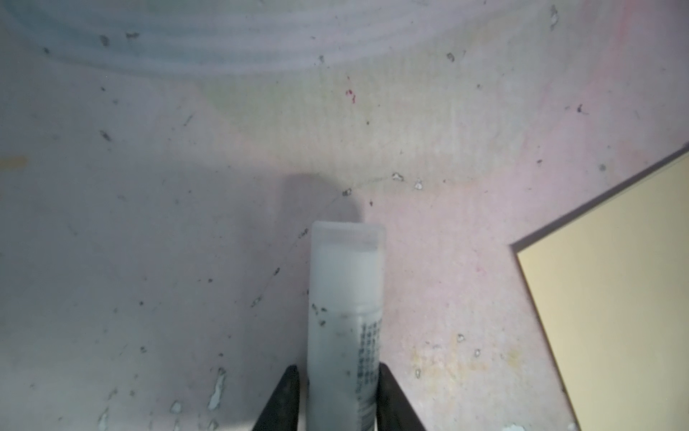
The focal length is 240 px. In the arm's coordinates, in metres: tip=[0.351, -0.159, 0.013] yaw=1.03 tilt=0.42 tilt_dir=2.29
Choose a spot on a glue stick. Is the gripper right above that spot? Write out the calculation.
Glue stick: pixel (345, 291)
Where the gripper would land: (333, 375)
Offset right in the picture ≈ 0.001 m
Offset up in the picture ≈ 0.036 m
Picture right, in the arm's axes = (cos(yaw), sin(yaw)) = (cos(1.03), sin(1.03)) = (0.515, 0.857)
Picture up, in the arm's axes = (-sin(yaw), cos(yaw)) = (-0.857, 0.515)
Move = offset right * picture right + offset up * picture up = 0.001 * (0.515, 0.857) + 0.036 * (-0.857, 0.515) = (-0.030, 0.019) m
Target = tip + move = (0.351, -0.159) + (-0.030, 0.019) = (0.321, -0.140) m
Distance to move = sqrt((-0.030)^2 + 0.019^2) = 0.036 m
Lined up (within 0.02 m)? 0.036 >= 0.02, so no
